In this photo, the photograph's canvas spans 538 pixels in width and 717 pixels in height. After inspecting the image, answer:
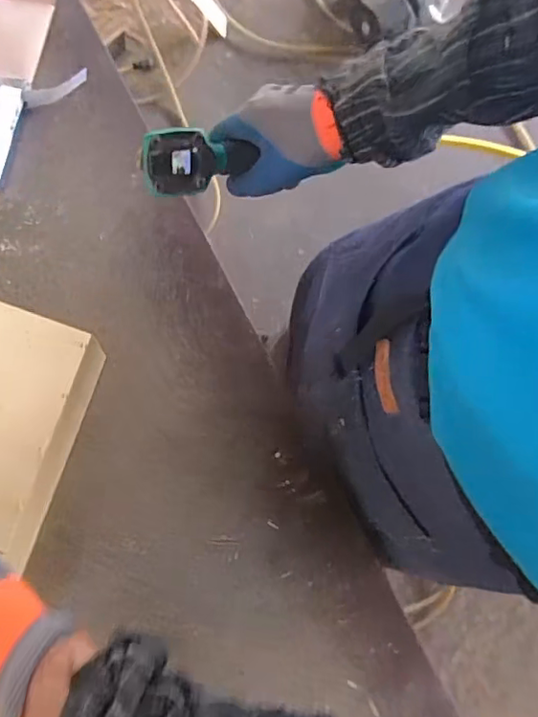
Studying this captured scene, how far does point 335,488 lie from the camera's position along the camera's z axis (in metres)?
0.623

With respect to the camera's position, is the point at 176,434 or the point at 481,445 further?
the point at 176,434

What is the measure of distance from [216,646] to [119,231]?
0.451 metres

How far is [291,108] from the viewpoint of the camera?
0.469 m

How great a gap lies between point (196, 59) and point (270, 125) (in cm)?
124.6

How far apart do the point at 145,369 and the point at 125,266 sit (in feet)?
0.410

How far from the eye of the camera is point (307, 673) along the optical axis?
569mm

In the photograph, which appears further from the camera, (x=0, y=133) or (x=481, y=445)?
(x=0, y=133)

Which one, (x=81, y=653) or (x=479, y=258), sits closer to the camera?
(x=81, y=653)

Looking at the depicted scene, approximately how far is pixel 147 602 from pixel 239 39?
59.82 inches

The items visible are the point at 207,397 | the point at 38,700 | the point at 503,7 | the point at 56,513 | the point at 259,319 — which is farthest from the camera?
the point at 259,319

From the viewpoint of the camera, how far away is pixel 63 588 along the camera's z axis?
0.522 meters

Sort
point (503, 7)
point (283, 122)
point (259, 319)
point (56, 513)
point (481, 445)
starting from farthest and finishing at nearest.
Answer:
point (259, 319) → point (56, 513) → point (283, 122) → point (503, 7) → point (481, 445)

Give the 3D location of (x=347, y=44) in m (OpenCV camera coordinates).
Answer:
(0.195, -0.887, 1.593)

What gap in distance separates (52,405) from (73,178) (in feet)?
1.010

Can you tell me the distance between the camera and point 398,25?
5.167 ft

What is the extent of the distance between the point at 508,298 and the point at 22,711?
1.138 ft

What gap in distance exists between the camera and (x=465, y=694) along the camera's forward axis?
1461 mm

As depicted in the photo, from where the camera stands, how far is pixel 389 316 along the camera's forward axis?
47.4cm

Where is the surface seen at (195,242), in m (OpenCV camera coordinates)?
(-0.094, -0.136, 0.632)

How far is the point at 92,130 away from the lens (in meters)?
0.627

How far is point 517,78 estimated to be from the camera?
431 mm

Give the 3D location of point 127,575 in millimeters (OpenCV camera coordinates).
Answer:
(-150, 220, 543)
